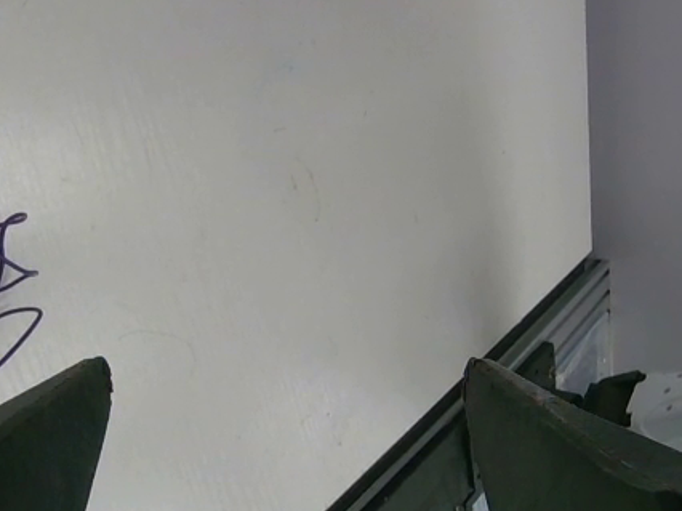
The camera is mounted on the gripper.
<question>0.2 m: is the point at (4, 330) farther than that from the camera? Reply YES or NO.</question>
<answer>YES</answer>
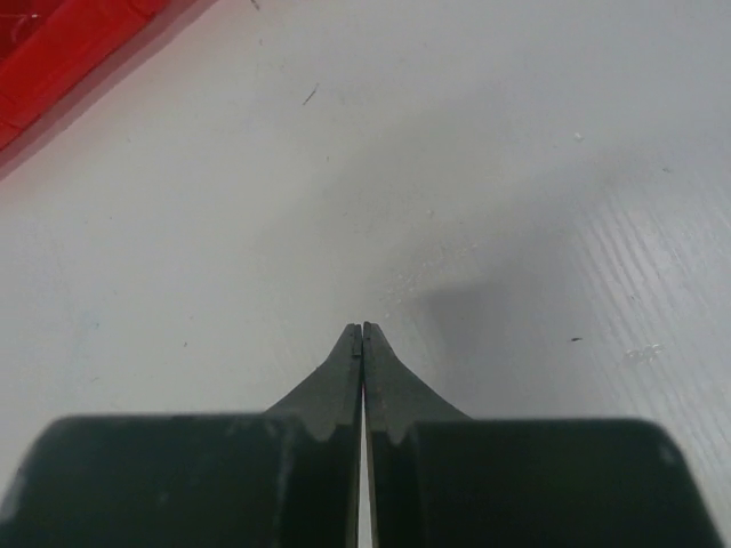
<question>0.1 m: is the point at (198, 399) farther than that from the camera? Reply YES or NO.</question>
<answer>YES</answer>
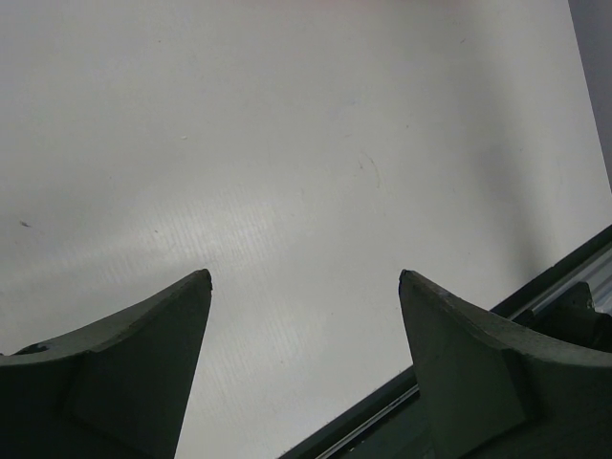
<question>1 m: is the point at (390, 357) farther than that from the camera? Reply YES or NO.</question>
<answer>NO</answer>
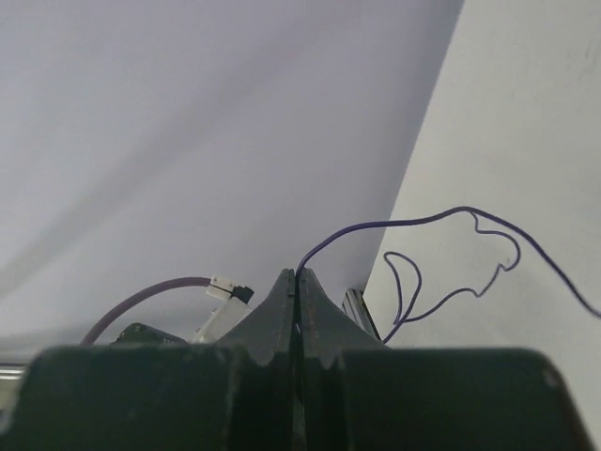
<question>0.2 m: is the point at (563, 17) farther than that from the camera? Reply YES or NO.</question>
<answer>YES</answer>
